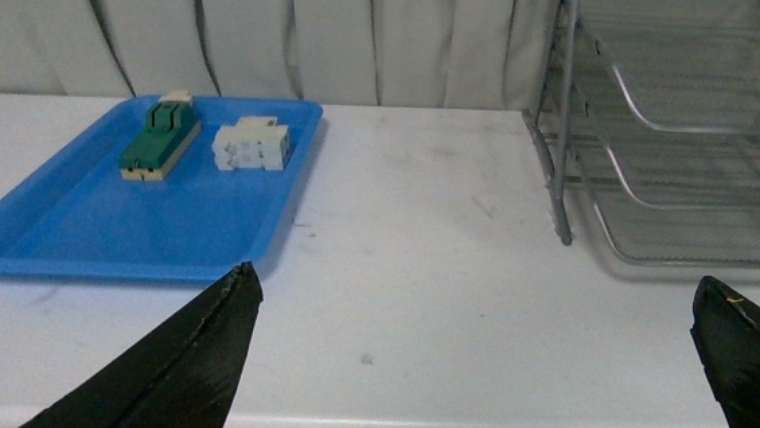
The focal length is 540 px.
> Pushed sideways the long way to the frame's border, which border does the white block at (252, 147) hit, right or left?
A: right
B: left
A: right
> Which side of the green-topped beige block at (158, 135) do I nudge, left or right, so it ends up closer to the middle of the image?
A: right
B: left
B: left
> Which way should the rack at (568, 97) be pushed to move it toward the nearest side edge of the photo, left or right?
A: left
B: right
B: right
